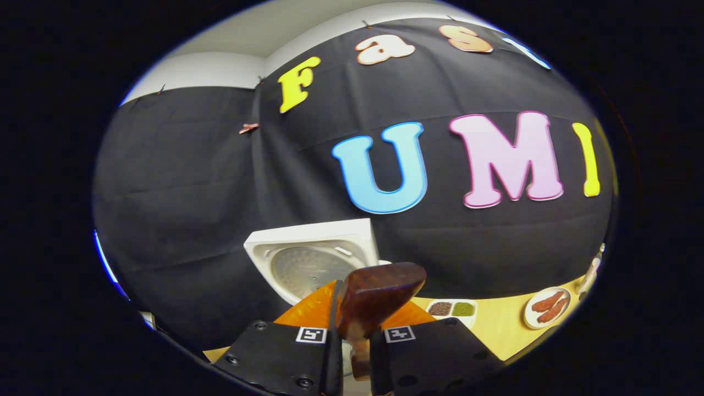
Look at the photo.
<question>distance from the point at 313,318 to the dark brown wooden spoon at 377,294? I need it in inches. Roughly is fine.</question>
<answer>Roughly 2 in.</answer>
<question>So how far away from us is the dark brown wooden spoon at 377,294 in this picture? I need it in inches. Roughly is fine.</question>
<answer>I'd estimate 2 in.</answer>
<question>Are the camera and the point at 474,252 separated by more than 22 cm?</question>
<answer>Yes</answer>
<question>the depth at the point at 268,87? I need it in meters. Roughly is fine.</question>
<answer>That's 0.71 m.</answer>
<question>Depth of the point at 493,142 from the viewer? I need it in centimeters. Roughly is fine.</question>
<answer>Estimated at 35 cm.</answer>
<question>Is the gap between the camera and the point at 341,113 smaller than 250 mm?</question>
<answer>No</answer>
